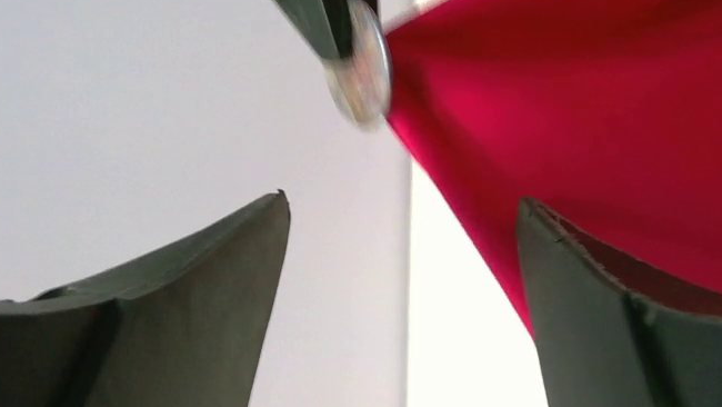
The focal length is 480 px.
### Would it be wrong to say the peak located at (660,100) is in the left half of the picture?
Yes.

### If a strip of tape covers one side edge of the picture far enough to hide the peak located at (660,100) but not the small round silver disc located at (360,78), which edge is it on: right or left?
Right.

